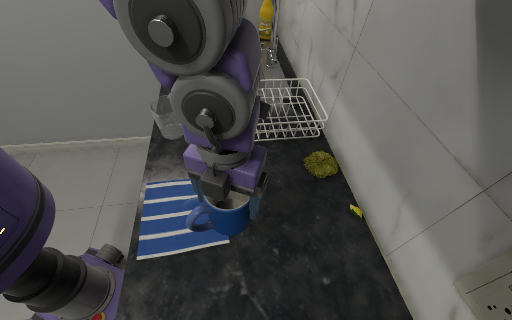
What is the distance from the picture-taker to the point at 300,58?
40.43 inches

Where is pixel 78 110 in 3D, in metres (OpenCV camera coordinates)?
(-1.211, -0.338, 1.577)

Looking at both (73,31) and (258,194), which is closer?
(258,194)

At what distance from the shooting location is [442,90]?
38.8cm

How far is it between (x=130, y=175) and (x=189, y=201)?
1.315 m

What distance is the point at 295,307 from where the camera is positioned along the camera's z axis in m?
0.490

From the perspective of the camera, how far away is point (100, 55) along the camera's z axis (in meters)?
1.331

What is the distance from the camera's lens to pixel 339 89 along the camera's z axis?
0.717 metres

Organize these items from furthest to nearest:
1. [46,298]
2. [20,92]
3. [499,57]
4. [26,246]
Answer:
[20,92]
[46,298]
[26,246]
[499,57]

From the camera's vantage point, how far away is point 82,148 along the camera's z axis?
1.819 metres

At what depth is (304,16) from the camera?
94.4cm

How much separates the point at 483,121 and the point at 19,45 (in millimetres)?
1908

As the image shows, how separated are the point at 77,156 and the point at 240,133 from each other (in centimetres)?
209.8

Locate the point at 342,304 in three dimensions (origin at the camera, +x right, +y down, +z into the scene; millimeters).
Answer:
(186, 311, 498)

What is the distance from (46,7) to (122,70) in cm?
40.4

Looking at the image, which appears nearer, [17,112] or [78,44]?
[78,44]

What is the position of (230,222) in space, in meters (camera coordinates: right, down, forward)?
(-0.039, 0.096, 0.356)

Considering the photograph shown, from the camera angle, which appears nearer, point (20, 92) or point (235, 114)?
point (235, 114)

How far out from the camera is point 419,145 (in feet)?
1.449

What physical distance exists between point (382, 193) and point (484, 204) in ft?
0.729

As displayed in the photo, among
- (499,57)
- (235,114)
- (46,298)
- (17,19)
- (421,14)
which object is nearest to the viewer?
(235,114)

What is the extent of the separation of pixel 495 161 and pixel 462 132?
6.1 centimetres

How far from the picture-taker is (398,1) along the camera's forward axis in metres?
0.464
